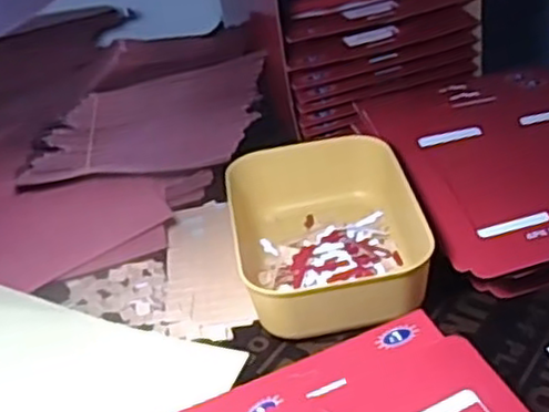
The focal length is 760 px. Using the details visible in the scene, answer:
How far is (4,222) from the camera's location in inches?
26.80

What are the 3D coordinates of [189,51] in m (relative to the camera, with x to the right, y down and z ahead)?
(-0.081, -0.149, 0.776)

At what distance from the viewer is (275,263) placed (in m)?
0.63

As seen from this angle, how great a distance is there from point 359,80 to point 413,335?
36.1 centimetres

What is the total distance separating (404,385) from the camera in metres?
0.44

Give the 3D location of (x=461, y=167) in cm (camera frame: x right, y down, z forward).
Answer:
(16.0, -3.3, 64.6)

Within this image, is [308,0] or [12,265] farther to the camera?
[308,0]

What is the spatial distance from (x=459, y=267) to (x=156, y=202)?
0.27 metres

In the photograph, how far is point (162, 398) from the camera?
540 millimetres

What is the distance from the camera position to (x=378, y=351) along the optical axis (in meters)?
0.47

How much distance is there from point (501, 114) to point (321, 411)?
1.286ft

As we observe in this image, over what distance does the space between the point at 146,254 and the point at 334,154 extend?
182 millimetres

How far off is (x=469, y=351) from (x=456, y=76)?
1.378 feet

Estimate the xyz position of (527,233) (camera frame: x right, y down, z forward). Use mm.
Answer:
(191, 20, 563)

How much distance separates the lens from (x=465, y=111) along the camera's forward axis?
720mm

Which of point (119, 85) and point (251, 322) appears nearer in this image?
point (251, 322)

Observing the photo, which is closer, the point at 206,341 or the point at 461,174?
the point at 206,341

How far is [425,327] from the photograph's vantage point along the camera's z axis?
47.7cm

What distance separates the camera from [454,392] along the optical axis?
43.4 centimetres

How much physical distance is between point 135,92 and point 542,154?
36.5 cm

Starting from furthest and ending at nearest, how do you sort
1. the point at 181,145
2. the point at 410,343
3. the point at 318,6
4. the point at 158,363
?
the point at 318,6, the point at 181,145, the point at 158,363, the point at 410,343

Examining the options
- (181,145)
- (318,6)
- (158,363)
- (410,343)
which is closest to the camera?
(410,343)

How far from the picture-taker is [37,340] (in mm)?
569
